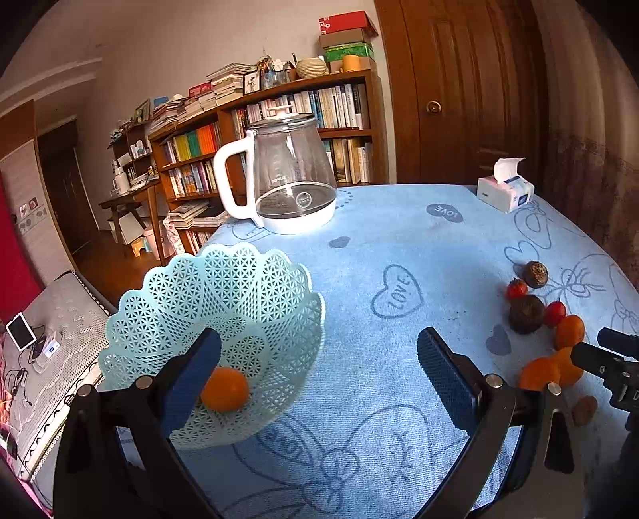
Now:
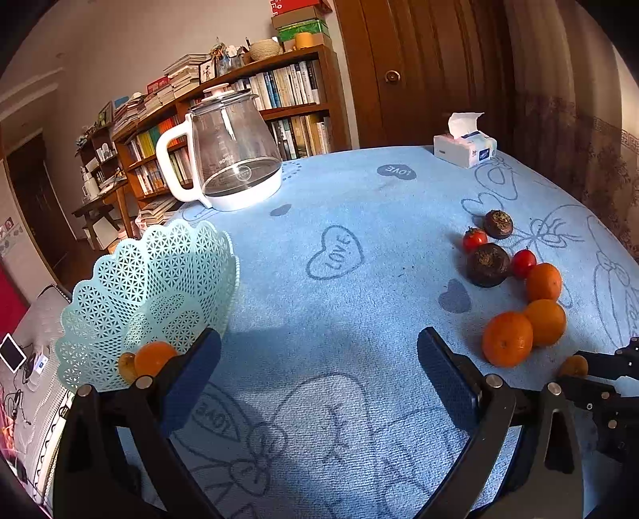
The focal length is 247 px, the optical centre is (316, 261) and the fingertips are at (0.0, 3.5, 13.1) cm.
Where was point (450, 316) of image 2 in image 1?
[495, 358]
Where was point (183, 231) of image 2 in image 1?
[249, 255]
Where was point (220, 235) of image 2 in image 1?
[295, 267]
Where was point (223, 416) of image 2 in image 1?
[296, 442]
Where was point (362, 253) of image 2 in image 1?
[421, 295]
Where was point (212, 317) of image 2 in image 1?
[281, 346]
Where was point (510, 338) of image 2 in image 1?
[543, 380]
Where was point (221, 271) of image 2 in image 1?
[291, 302]
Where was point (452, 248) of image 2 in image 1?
[497, 296]
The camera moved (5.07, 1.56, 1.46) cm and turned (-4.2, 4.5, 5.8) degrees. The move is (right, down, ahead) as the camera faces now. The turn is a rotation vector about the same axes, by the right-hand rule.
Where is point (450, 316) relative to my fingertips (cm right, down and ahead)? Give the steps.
In image 1: (495, 358)
Lens distortion: too large to triangulate
Depth by eye ≈ 17.1 cm
Right of the camera ≈ 10.6 cm
Down from the camera ≈ 4.4 cm
Offset = (right, down, depth) - fingertips = (10.6, 4.4, 17.1) - (0.0, 3.5, 13.1) = (10.6, 0.9, 4.0) cm
Between the fingers? no
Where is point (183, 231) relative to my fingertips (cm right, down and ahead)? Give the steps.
In image 1: (249, 255)
Lens distortion: too large to triangulate
Depth by eye ≈ 23.9 cm
Right of the camera ≈ -14.5 cm
Down from the camera ≈ -3.2 cm
Offset = (right, down, depth) - fingertips = (-14.5, -3.2, 23.9) - (0.0, 3.5, 13.1) = (-14.5, -6.7, 10.8) cm
Between the fingers? no
